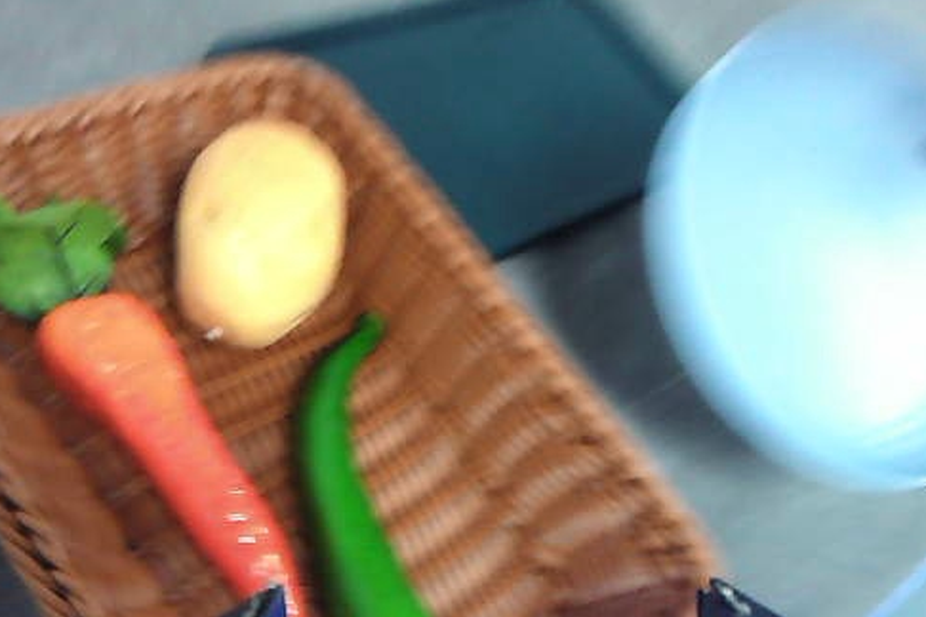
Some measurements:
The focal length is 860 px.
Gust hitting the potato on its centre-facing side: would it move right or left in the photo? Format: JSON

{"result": "left"}

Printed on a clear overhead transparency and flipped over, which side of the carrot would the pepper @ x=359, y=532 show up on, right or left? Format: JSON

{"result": "left"}

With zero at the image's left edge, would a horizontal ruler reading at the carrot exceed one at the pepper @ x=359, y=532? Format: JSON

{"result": "no"}

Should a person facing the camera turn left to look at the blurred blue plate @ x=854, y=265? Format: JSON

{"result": "yes"}

